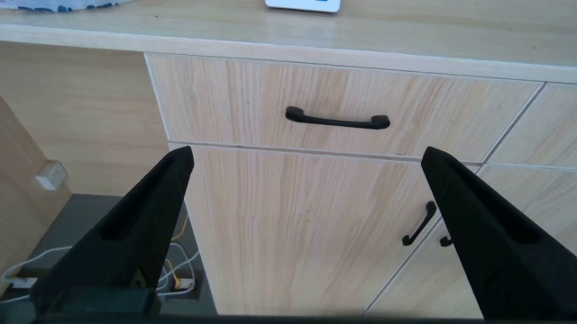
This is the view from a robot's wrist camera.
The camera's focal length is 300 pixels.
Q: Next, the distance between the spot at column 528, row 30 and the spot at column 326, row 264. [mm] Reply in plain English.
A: Measured point to point, the spot at column 528, row 30 and the spot at column 326, row 264 are 530 mm apart.
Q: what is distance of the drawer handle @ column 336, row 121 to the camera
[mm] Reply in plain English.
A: The depth of the drawer handle @ column 336, row 121 is 372 mm.
